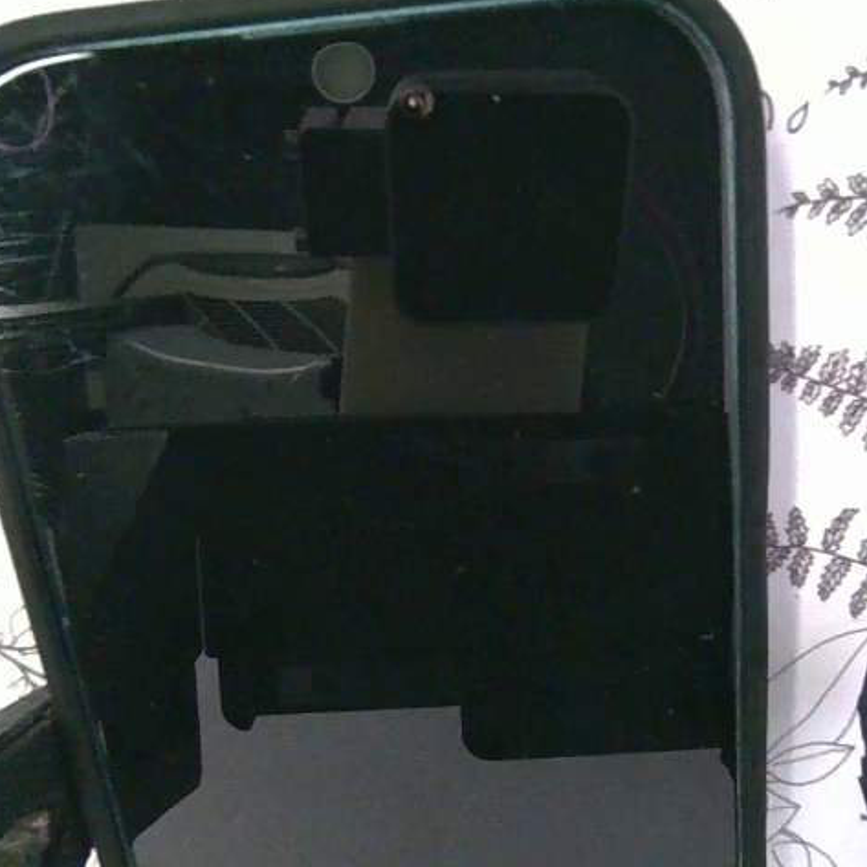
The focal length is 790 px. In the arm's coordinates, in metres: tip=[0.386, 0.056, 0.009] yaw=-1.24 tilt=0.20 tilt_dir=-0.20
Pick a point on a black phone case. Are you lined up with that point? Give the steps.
Black phone case: pixel (37, 37)
Spot straight below the gripper: (492, 714)
Error right in the picture ≈ -0.043 m
Error up in the picture ≈ 0.076 m
Picture right, in the arm's axes = (cos(yaw), sin(yaw)) = (cos(-1.24), sin(-1.24)) = (0.325, -0.946)
Picture up, in the arm's axes = (-sin(yaw), cos(yaw)) = (0.946, 0.325)
Move = error right × picture right + error up × picture up = -0.043 × (0.325, -0.946) + 0.076 × (0.946, 0.325) = (0.058, 0.065) m
Goal = tip + move = (0.386, 0.056) + (0.058, 0.065) = (0.444, 0.121) m
Length of the move = √(0.058² + 0.065²) = 0.087 m
Lined up (within 0.02 m)? 0.087 ≥ 0.02, so no
